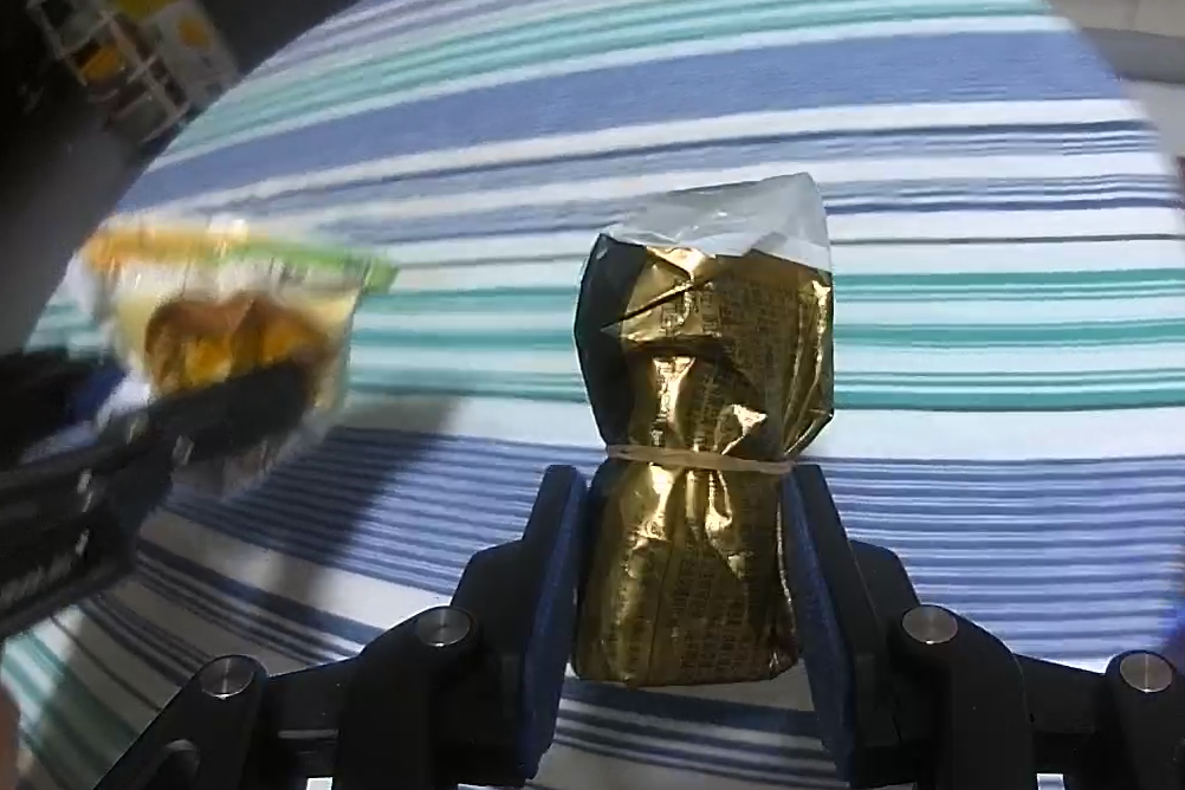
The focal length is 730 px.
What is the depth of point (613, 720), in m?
0.149
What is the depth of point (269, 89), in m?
0.460
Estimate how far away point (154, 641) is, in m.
0.187
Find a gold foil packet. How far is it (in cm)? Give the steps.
Pixel: (700, 326)
Opposite edges: (599, 430), (818, 430)
Size in the image = 818 − 599 = 219 px
Real size ≈ 3.7 cm
Depth = focal length × real size ÷ size in the image = 730 × 3.7 ÷ 219 = 12.3 cm
